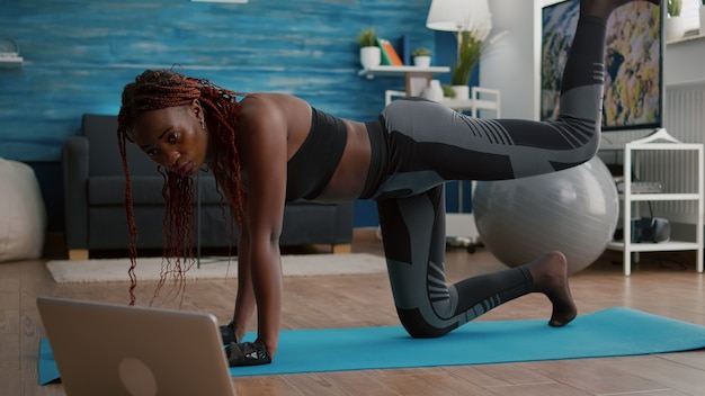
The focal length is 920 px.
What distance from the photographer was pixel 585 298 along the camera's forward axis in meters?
3.47

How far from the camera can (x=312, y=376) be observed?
2115 mm

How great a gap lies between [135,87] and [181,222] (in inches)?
15.6

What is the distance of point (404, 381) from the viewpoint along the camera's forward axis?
2.06m

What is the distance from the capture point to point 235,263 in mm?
4848

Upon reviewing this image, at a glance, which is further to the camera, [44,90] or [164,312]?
[44,90]

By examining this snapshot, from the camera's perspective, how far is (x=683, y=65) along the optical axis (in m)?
4.55

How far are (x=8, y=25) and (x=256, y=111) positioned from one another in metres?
4.16

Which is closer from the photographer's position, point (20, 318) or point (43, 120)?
point (20, 318)

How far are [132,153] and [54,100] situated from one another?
60cm

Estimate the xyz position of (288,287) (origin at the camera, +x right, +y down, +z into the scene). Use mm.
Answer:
(-270, 380, 3904)

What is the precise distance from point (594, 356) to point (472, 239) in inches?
128

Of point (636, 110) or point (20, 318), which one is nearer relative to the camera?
point (20, 318)

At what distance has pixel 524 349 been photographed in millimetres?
2395

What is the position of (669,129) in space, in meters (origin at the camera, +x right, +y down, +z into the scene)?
(1.64, -0.35, 4.75)

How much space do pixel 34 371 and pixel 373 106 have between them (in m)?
4.30

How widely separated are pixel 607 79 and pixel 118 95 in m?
3.00

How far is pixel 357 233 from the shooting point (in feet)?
20.8

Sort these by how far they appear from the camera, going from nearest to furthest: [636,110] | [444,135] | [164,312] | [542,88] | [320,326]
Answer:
1. [164,312]
2. [444,135]
3. [320,326]
4. [636,110]
5. [542,88]

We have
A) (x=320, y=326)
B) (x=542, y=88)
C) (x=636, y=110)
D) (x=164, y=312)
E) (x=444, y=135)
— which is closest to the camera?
(x=164, y=312)

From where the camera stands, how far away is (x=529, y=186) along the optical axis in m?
3.91

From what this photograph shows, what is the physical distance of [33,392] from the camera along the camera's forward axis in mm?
1985

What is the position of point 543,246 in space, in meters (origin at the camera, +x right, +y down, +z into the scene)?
(0.81, 0.21, 3.89)
